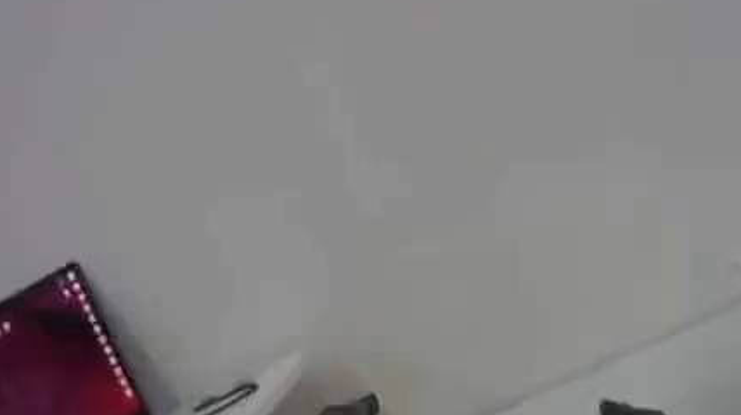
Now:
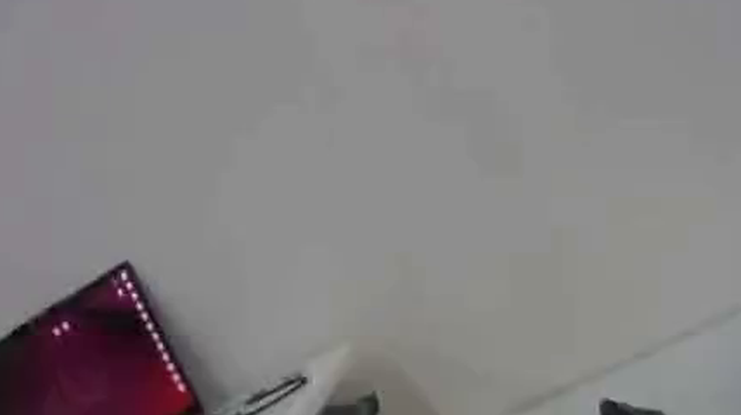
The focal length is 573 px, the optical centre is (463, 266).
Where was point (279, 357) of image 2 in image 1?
[232, 361]
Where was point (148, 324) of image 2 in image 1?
[95, 326]
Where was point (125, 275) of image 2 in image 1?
[72, 276]
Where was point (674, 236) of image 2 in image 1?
[627, 251]
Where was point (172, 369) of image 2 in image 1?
[119, 373]
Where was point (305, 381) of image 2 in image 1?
[256, 387]
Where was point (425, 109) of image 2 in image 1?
[384, 118]
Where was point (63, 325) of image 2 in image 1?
[4, 326]
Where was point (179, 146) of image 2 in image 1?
[132, 145]
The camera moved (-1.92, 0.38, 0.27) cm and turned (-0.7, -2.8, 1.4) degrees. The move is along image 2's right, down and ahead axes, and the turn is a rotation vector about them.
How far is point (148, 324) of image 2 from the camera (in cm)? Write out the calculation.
In image 1: (95, 326)
Lens distortion: small
Corrected for the turn = (95, 326) rotated by (0.7, 2.8, -1.4) degrees = (135, 326)
Disparity in x = 135 - 148 = -13 px
Pixels from centre = 135 - 463 = -328 px
Depth = (focal length * move right - pixels from centre * move ahead) / disparity = (573 * (-1.92) - (-328) * 0.27) / (-13) = (-1100.16 - (-88.56)) / (-13) = -1011.6 / (-13) = 77.8 cm
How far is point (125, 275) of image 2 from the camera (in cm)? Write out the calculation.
In image 1: (72, 276)
Lens distortion: small
Corrected for the turn = (72, 276) rotated by (0.7, 2.8, -1.4) degrees = (112, 278)
Disparity in x = 112 - 125 = -13 px
Pixels from centre = 112 - 463 = -351 px
Depth = (focal length * move right - pixels from centre * move ahead) / disparity = (573 * (-1.92) - (-351) * 0.27) / (-13) = (-1100.16 - (-94.77)) / (-13) = -1005.39 / (-13) = 77.3 cm
